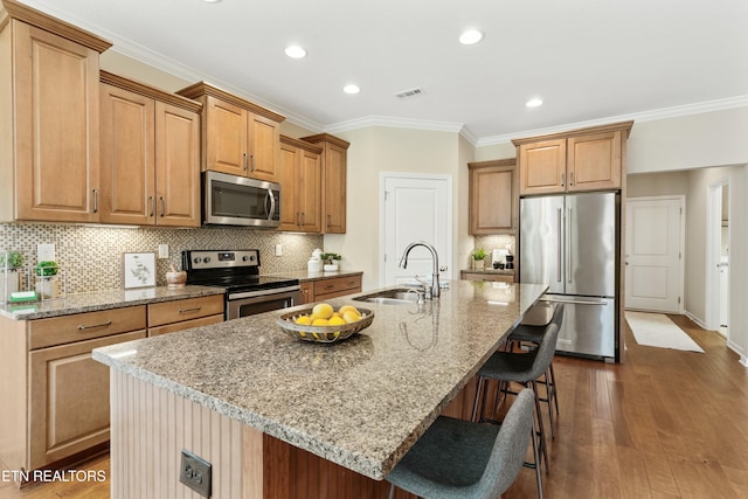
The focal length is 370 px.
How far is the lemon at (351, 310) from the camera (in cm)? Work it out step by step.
Endpoints: (338, 311), (361, 312)
True size ≈ 8.5 cm
Size in pixels = √((361 - 338)² + (312 - 311)²) = 23 px
Depth = focal length × true size / size in pixels = 370 × 8.5 / 23 = 136.7 cm
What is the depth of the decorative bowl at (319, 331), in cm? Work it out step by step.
Endpoints: (276, 320), (372, 322)
True size ≈ 31.5 cm
Size in pixels = √((372 - 276)² + (322 - 320)²) = 96 px
Depth = focal length × true size / size in pixels = 370 × 31.5 / 96 = 121.4 cm
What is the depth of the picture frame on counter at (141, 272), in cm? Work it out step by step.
Endpoints: (138, 252), (138, 288)
True size ≈ 27.3 cm
Size in pixels = 288 - 252 = 36 px
Depth = focal length × true size / size in pixels = 370 × 27.3 / 36 = 280.6 cm
